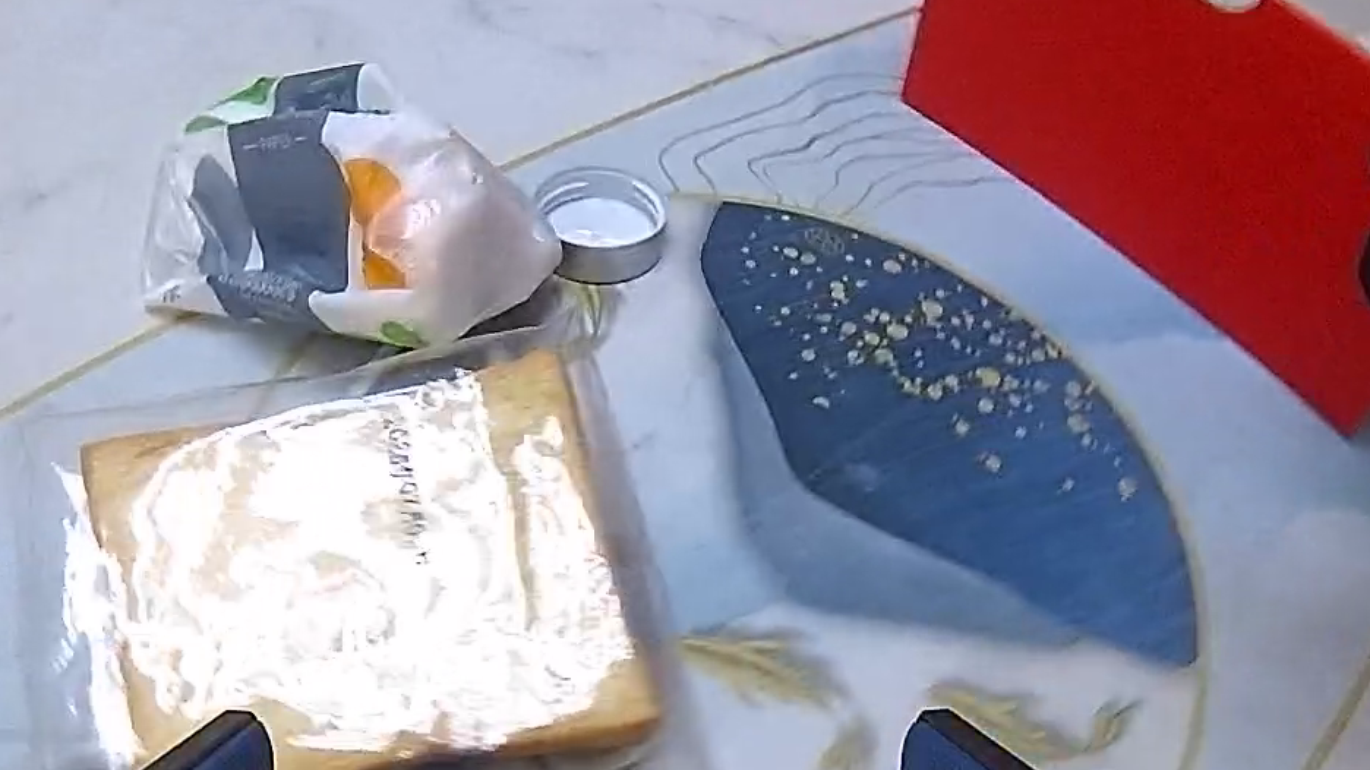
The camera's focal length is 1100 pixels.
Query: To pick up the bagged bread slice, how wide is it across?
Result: 94 mm.
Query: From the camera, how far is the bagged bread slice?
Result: 198 mm.
